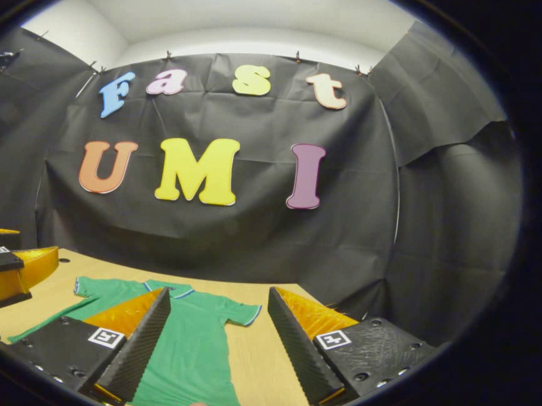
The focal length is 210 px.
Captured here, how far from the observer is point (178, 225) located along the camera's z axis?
2.388 ft

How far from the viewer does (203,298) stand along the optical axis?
0.543 m

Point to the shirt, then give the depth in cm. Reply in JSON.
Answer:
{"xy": [189, 347], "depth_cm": 29.4}

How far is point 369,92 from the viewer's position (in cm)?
94.5

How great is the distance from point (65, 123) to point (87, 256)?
92.4 cm

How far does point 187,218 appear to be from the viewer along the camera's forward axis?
73.7 centimetres

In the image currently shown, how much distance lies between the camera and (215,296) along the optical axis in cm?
58.0

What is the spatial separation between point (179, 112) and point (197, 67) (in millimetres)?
408

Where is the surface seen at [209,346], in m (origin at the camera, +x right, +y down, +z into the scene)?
(-0.108, 0.362, 0.317)

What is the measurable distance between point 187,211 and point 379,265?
34.11 inches

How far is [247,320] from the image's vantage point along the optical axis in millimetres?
456

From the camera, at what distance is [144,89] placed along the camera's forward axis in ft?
2.540

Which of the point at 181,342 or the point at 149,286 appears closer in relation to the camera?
the point at 181,342

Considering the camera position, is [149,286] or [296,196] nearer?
[149,286]

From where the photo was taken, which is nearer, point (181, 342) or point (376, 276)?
point (181, 342)

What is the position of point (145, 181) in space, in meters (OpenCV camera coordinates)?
(-0.523, -0.107, 0.722)

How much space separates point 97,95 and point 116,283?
48.69 inches

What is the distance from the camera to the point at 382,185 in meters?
0.836

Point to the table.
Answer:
[270, 360]
